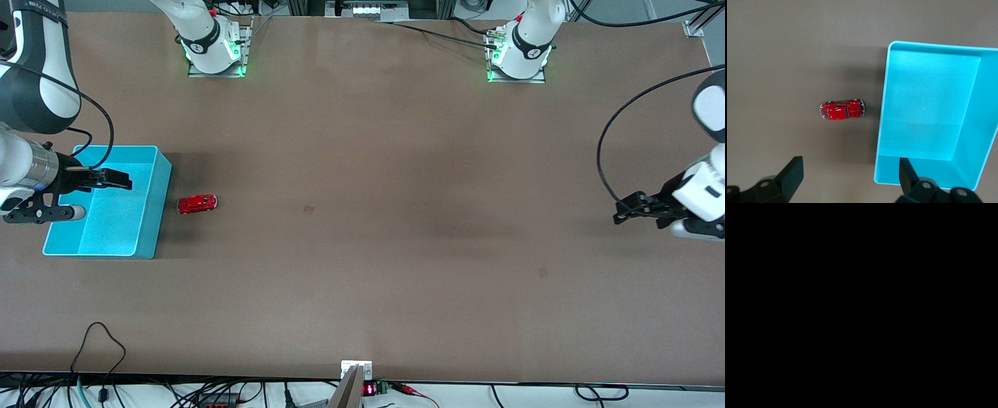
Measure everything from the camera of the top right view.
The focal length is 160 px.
I want to know how far the spot at (931, 111) is from the camera.
(A) 42.8 cm (B) 9.4 cm (C) 20.0 cm (D) 4.4 cm
A
Based on this photo, what's the distance between the box at (925, 106) and the toy at (842, 110)?
(A) 43.4 cm (B) 21.4 cm (C) 10.6 cm
B
How long would a straight line from the spot at (883, 14) to the spot at (965, 84) be?
(A) 87.3 cm (B) 26.1 cm (C) 159.6 cm (D) 47.8 cm
B
Give me the range from the camera to the box at (925, 106).
(A) 42.4 cm (B) 22.4 cm
A
Any idea how far the spot at (923, 105) is from the spot at (914, 77)?
(A) 4.6 cm (B) 7.9 cm (C) 2.7 cm (D) 1.6 cm
B
